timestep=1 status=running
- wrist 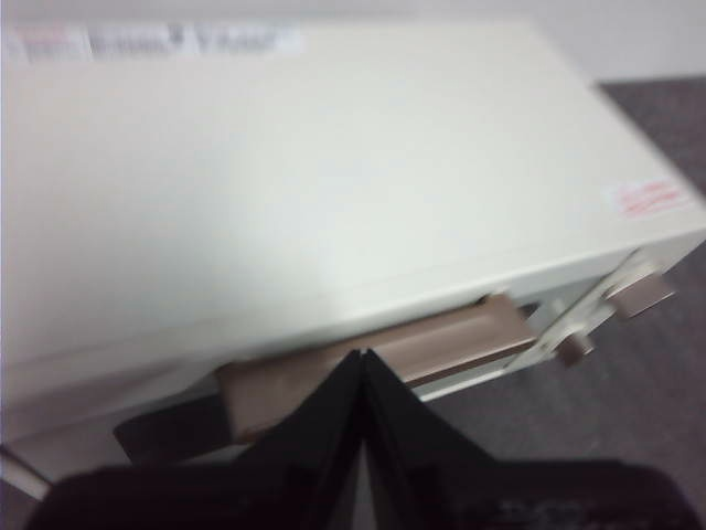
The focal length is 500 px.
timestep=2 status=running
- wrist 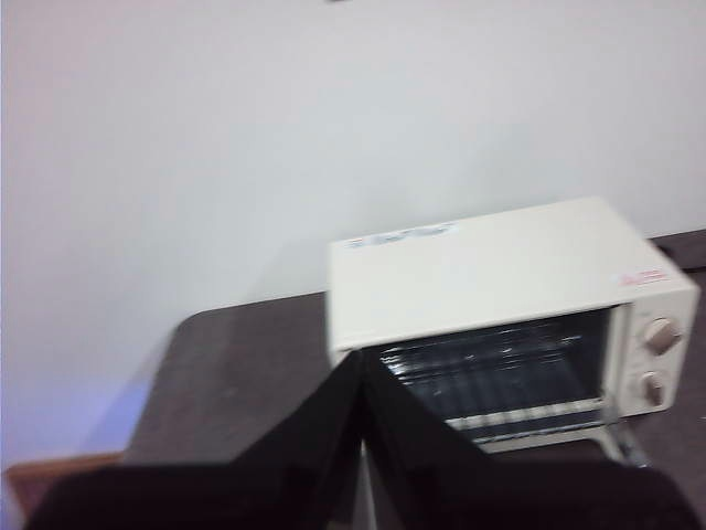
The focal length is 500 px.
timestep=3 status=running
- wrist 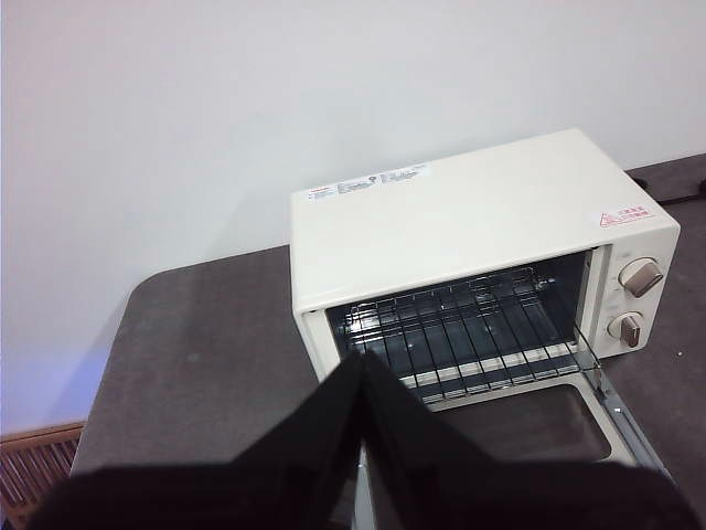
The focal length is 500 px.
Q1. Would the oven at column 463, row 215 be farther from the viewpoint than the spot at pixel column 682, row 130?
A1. no

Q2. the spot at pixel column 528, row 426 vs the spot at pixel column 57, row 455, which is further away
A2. the spot at pixel column 57, row 455

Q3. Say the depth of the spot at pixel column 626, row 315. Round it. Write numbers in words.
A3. fifty-two centimetres

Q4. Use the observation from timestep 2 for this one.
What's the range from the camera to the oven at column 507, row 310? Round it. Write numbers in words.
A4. forty-nine centimetres

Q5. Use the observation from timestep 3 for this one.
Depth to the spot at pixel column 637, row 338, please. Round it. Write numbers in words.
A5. fifty-three centimetres

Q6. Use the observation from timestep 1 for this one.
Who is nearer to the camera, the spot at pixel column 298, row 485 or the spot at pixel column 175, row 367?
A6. the spot at pixel column 298, row 485

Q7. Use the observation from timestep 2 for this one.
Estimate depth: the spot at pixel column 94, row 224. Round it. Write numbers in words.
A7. eighty-five centimetres

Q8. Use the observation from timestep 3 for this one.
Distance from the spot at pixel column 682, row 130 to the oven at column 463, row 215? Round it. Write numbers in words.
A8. fifty-seven centimetres

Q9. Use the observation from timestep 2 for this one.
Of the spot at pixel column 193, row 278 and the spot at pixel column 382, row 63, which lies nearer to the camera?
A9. the spot at pixel column 382, row 63

